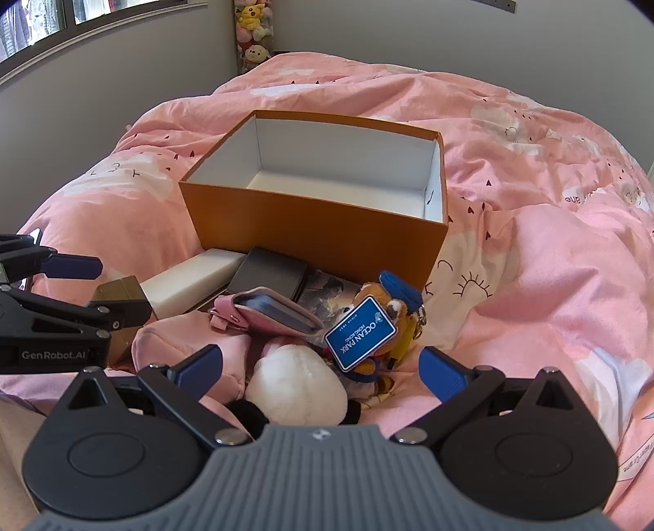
To tow the pink pouch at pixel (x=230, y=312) over to the blue card at pixel (x=366, y=327), which way should the robot drag it, right or left?
A: left
B: right
Answer: B
If the blue card at pixel (x=366, y=327) and the pink pouch traded places in a tray, with the pink pouch moving to where the blue card at pixel (x=366, y=327) is, which way in the image would the pink pouch move, right or left?
A: left
B: right
Answer: B
A curtain is raised over the photo from its bottom edge. Which of the yellow toy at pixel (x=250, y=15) or the pink pouch gets covered first?
A: the pink pouch
B: the yellow toy
Answer: A
With a dark bar growing down from the image's top, would the pink pouch stay uncovered longer than the yellow toy?
A: no
B: yes
Answer: B
